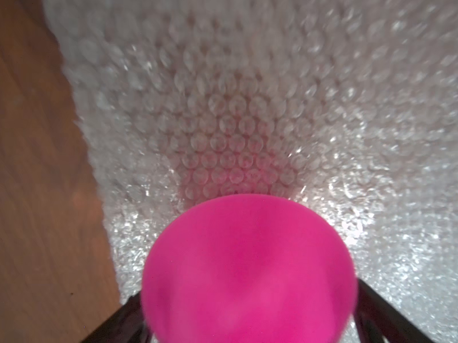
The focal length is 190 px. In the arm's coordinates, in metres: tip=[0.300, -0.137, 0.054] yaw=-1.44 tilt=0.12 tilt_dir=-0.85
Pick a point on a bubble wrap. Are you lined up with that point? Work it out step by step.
Bubble wrap: at (363, 109)
Where the gripper would land: (251, 230)
Error right in the picture ≈ 0.060 m
Error up in the picture ≈ 0.074 m
Picture right, in the arm's axes = (cos(yaw), sin(yaw)) = (cos(-1.44), sin(-1.44)) = (0.130, -0.991)
Picture up, in the arm's axes = (-sin(yaw), cos(yaw)) = (0.991, 0.130)
Move = error right × picture right + error up × picture up = 0.060 × (0.130, -0.991) + 0.074 × (0.991, 0.130) = (0.081, -0.050) m
Target = tip + move = (0.300, -0.137) + (0.081, -0.050) = (0.381, -0.187) m
Length of the move = √(0.081² + (-0.050)²) = 0.095 m
Lined up (within 0.02 m)? 0.095 ≥ 0.02, so no
